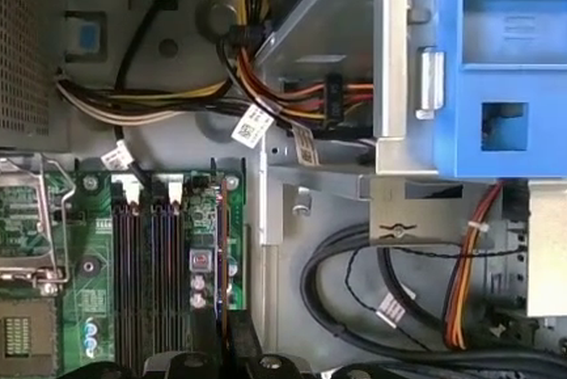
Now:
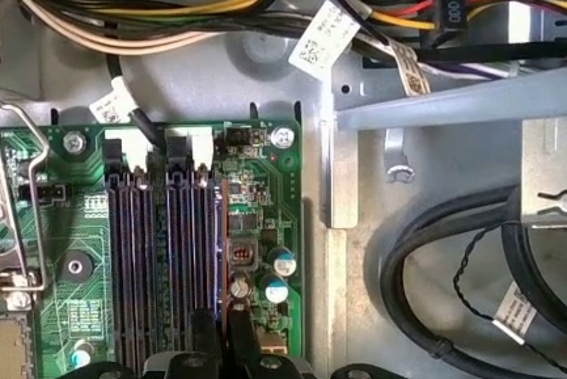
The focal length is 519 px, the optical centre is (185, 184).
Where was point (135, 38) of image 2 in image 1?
[133, 114]
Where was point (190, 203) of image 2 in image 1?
[167, 226]
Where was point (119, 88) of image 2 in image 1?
[121, 147]
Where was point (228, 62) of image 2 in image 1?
[196, 127]
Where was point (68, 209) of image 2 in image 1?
[85, 227]
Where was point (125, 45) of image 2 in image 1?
[126, 119]
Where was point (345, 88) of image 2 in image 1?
[274, 150]
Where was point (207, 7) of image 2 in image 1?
[182, 94]
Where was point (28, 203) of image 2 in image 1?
[58, 223]
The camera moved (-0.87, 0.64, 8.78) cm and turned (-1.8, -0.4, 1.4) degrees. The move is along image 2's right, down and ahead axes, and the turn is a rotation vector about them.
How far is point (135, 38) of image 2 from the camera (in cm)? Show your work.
In image 1: (133, 114)
Lens distortion: small
Without the rotation = (133, 114) rotated by (1.8, 0.4, -1.4) degrees = (135, 99)
Shift in y = 99 - 38 = 61 px
Pixels from centre = 99 - 184 = -85 px
Depth = (focal length * move down - pixels from centre * move ahead) / shift = (519 * 0.64 - (-85) * 8.78) / 61 = (332.16 - (-746.3)) / 61 = 1078.46 / 61 = 17.7 cm
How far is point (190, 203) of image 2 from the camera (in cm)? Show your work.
In image 1: (167, 226)
Lens distortion: small
Without the rotation = (167, 226) rotated by (1.8, 0.4, -1.4) degrees = (171, 210)
Shift in x = 171 - 190 = -19 px
Pixels from centre = 171 - 185 = -14 px
Depth = (focal length * move right - pixels from centre * move ahead) / shift = (519 * (-0.87) - (-14) * 8.78) / (-19) = (-451.53 - (-122.92)) / (-19) = -328.61 / (-19) = 17.3 cm
